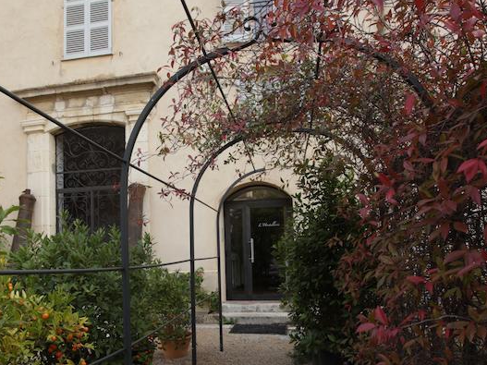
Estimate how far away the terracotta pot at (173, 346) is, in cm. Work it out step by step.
Opposite edges: (161, 346), (189, 346)
Physical size ≈ 32.3 cm
Size in pixels = 189 − 161 = 28 px
Focal length ≈ 430 px
Depth = focal length × physical size / size in pixels = 430 × 32.3 / 28 = 496.0 cm
